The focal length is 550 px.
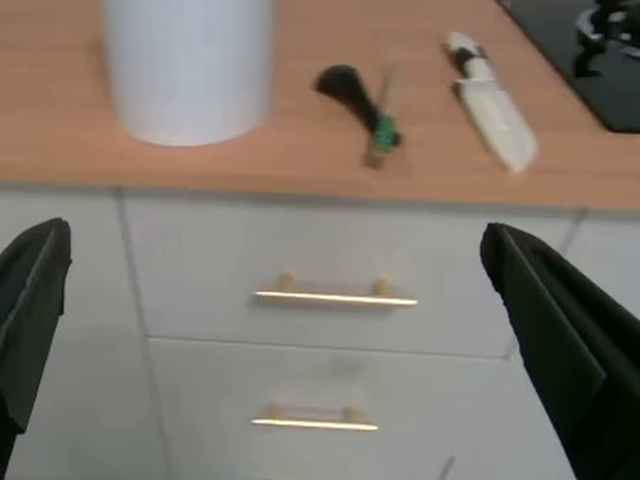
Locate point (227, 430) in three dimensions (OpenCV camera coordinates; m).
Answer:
(-0.121, 0.248, 0.702)

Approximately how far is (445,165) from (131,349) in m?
0.38

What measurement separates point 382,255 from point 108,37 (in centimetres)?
28.4

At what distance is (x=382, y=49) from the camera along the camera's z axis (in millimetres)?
617

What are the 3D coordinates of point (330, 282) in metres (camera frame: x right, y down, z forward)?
(0.008, 0.040, 0.515)

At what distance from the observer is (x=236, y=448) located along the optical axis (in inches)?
28.95

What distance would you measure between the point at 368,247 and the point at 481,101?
0.17 m

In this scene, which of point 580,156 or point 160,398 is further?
point 160,398

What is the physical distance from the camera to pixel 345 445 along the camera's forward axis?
0.73 m

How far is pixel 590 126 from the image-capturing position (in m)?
0.52

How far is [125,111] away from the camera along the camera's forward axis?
1.382 ft

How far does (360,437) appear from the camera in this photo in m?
0.71

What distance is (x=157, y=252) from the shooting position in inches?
18.93

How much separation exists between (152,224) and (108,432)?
0.41m

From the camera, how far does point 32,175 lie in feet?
1.30

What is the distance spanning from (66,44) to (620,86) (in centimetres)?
56.4

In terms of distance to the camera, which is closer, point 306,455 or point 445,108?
point 445,108

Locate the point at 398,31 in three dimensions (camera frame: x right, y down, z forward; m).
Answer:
(0.088, -0.242, 0.660)

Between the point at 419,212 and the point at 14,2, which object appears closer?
the point at 419,212

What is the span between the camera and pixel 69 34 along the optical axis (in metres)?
0.59

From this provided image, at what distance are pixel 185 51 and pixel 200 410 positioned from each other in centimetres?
45.0
